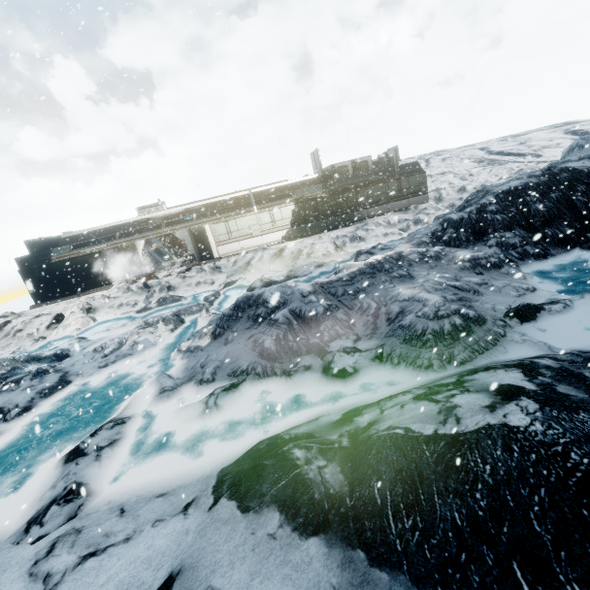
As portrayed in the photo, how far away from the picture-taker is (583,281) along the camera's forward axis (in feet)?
32.0

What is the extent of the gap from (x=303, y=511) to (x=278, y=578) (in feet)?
2.45

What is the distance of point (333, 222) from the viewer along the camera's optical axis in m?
25.5

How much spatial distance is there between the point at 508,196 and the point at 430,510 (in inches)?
605

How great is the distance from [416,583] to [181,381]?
754 centimetres

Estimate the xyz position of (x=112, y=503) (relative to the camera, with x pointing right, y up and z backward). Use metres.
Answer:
(-3.28, -3.73, -5.62)

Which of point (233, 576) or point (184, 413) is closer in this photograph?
point (233, 576)

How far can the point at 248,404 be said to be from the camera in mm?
7681

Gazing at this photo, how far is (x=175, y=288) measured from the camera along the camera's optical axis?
20.5 m

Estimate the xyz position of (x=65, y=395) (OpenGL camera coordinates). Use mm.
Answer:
(-7719, -3372, -10555)

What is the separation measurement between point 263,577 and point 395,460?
2024mm

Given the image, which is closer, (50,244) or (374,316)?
(374,316)

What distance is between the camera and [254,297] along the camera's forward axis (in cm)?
1103

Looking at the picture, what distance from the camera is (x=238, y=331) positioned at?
10373 millimetres

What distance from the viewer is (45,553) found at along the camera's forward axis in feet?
15.5

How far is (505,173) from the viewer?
31.3 meters

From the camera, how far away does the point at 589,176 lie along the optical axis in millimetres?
14517

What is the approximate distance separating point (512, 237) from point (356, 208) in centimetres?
1413

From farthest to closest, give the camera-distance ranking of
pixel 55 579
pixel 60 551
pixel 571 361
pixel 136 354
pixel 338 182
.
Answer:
pixel 338 182 > pixel 136 354 > pixel 571 361 > pixel 60 551 > pixel 55 579

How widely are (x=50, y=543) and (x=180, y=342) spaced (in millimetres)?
8382

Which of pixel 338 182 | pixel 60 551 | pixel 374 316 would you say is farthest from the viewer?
pixel 338 182

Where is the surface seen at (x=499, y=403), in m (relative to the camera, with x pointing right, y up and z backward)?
(2.77, -1.46, -4.18)

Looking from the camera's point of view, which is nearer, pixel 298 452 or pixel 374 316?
pixel 298 452
